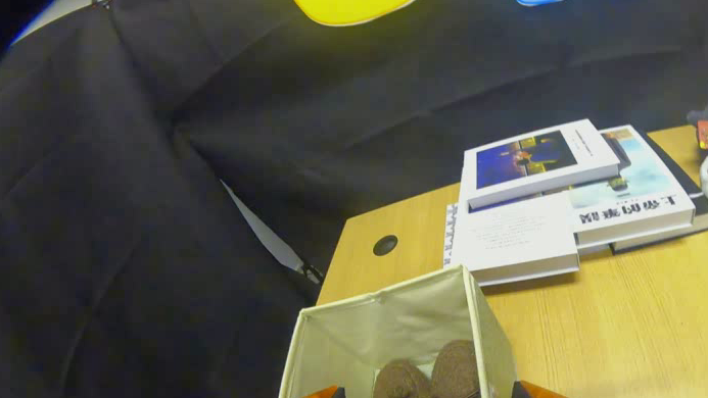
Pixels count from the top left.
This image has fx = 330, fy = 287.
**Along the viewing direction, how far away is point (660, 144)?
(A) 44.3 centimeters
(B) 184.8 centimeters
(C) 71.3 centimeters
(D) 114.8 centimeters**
(A) 44.3 centimeters

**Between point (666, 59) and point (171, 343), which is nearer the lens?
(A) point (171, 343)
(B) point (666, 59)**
(B) point (666, 59)

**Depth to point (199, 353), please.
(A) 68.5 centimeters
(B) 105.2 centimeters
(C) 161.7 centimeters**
(A) 68.5 centimeters

